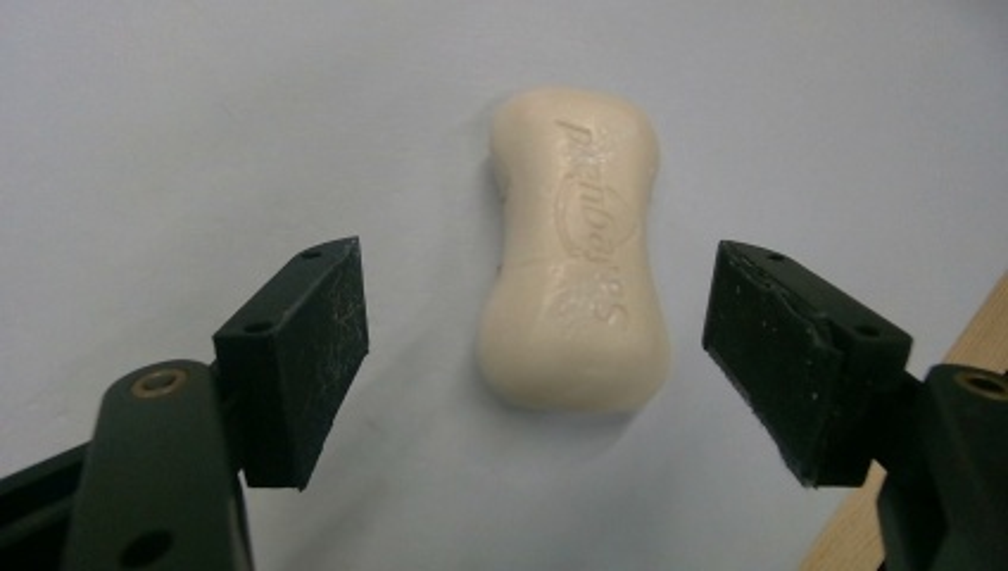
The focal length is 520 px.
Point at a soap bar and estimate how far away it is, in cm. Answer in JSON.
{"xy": [571, 348], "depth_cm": 12.3}
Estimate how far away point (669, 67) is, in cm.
19.1
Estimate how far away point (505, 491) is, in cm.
13.9
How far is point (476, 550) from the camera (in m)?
0.134
